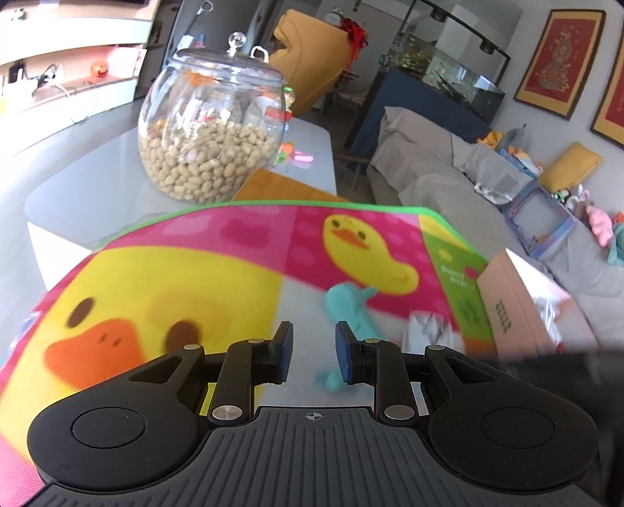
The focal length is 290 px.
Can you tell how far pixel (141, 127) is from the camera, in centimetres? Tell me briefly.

In camera coordinates, pixel (141, 127) has a depth of 38.7 centimetres.

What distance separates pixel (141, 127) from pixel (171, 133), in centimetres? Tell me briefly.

The distance separating pixel (141, 127) and pixel (171, 133) is roughly 6.5 centimetres.

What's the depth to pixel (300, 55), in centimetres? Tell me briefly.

From where the picture was taken, pixel (300, 55) is about 147.6 centimetres away.

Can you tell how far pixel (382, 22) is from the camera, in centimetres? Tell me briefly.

Seen from the camera, pixel (382, 22) lies at a depth of 357.6 centimetres.

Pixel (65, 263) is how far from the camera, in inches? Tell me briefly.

In this image, the depth of pixel (65, 263) is roughly 11.0 inches.

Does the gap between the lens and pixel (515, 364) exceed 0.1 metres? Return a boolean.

true

